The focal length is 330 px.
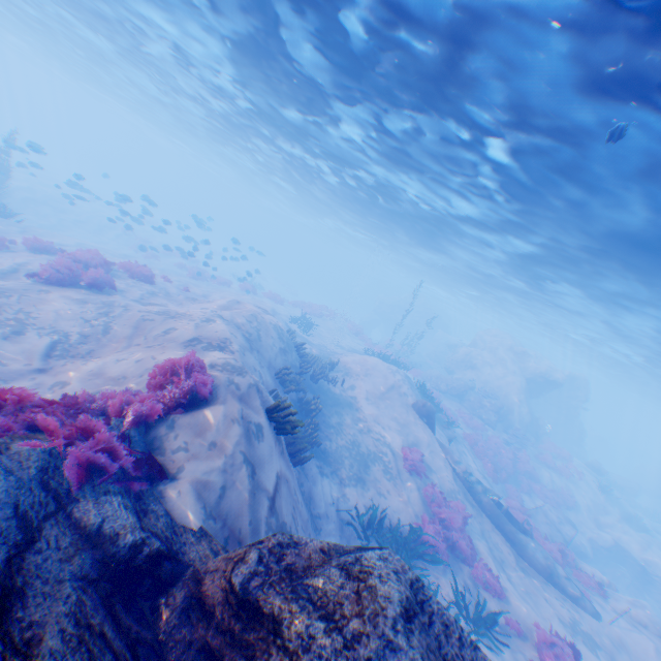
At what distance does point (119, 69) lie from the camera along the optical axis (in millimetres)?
28109

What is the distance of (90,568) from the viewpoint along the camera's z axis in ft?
11.0

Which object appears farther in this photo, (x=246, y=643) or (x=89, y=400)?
(x=89, y=400)

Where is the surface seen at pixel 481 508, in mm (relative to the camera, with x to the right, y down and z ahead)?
(6892, 8115, 15055)

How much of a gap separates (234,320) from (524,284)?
2251cm

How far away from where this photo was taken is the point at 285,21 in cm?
1066

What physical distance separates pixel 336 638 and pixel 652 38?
33.5ft

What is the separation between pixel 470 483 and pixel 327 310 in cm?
2467

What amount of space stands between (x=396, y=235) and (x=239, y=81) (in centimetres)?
2000

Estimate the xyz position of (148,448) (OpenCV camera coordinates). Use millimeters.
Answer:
(-2904, 1884, 5266)

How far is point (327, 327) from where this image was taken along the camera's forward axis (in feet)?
107

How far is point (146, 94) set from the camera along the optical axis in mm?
31797

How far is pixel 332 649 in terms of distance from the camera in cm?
296

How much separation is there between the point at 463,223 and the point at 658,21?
14.4 m

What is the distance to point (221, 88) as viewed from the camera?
19.5 metres

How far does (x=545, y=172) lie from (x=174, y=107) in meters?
33.5

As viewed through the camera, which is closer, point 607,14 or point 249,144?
point 607,14

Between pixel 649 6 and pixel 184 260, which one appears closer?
pixel 649 6

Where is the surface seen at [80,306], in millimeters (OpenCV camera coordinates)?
(-8141, -789, 10742)

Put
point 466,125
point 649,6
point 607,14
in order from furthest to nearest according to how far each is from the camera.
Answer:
point 466,125 → point 607,14 → point 649,6

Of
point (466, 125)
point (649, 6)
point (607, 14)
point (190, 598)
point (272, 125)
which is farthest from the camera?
point (272, 125)

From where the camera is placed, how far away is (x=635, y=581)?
21516mm

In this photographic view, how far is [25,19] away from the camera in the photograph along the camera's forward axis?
28562 mm
